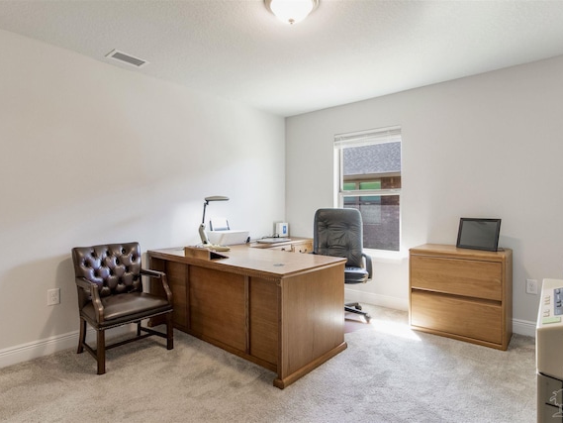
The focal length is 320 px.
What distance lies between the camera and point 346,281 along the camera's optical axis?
3.20 metres

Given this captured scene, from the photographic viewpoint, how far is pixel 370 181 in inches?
157

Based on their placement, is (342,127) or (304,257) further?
(342,127)

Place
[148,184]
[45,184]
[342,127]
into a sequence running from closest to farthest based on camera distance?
1. [45,184]
2. [148,184]
3. [342,127]

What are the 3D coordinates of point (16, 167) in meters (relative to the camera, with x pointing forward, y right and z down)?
(2.50, -2.01, -0.33)

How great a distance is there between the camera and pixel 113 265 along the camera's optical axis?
109 inches

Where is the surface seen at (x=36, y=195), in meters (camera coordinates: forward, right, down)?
(2.58, -1.92, -0.12)

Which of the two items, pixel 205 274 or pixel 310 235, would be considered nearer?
pixel 205 274

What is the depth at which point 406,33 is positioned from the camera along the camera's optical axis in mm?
2371

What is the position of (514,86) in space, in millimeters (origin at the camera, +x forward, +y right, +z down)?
(2910, 2135, -1144)

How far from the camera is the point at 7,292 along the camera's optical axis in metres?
2.46

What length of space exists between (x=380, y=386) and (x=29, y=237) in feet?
9.22

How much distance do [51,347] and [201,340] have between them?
116 cm

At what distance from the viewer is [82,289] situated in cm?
254

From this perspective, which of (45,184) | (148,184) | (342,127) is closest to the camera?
(45,184)

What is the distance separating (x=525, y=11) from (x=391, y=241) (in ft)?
8.01

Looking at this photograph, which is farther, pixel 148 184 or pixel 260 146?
pixel 260 146

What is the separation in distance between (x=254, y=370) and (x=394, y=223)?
7.76 feet

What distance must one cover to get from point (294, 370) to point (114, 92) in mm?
2829

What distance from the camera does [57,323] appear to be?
2.68 meters

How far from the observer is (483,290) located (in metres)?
2.68

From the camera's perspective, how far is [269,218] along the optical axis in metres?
4.50

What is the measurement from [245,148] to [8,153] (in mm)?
2367
